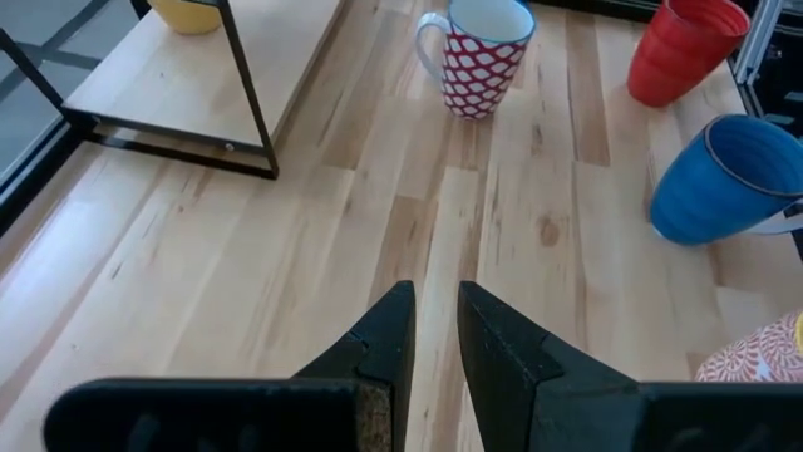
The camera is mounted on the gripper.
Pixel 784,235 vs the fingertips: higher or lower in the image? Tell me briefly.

In the image, pixel 784,235 appears higher than the fingertips.

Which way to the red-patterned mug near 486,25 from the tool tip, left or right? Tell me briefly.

Should be right.

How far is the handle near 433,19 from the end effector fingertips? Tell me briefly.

approx 36.6 centimeters

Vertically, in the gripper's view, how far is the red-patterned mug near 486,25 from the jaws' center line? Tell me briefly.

Move 11.0 centimeters up.

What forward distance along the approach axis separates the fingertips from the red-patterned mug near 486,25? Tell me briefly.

Roughly 36.1 centimeters.

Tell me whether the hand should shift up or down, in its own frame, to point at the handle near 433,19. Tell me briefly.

Go up.

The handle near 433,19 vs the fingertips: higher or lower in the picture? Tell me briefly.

In the picture, the handle near 433,19 appears higher than the fingertips.

